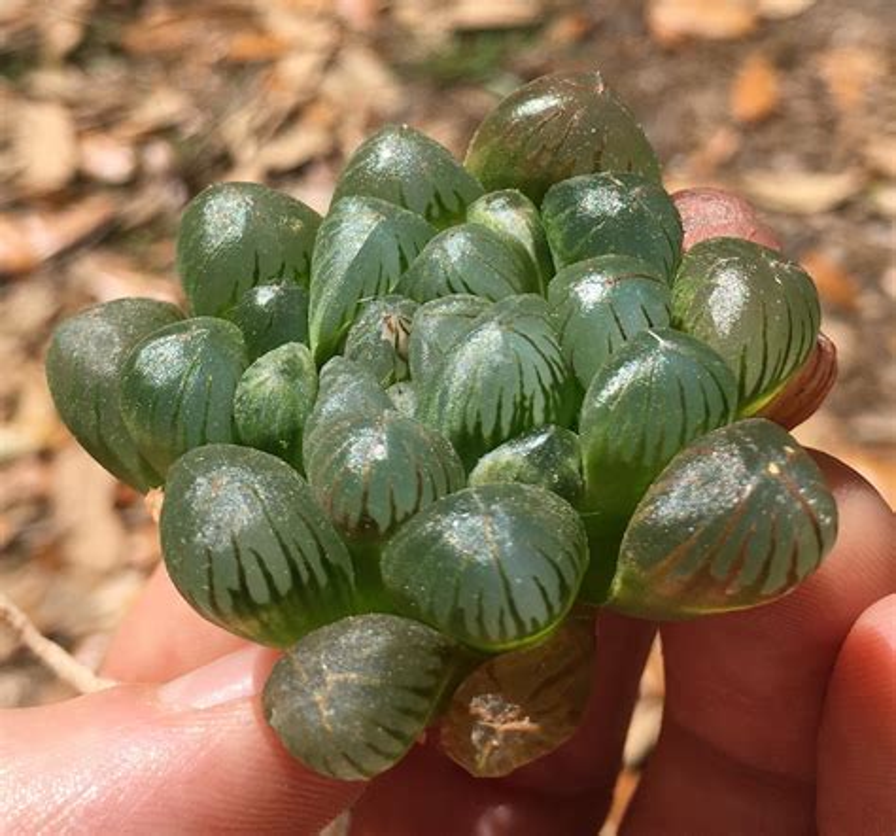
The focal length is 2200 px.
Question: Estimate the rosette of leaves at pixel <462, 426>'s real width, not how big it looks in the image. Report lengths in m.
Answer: It's about 0.054 m across.

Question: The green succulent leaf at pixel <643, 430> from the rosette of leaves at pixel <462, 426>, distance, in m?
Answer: The distance is about 0.014 m.

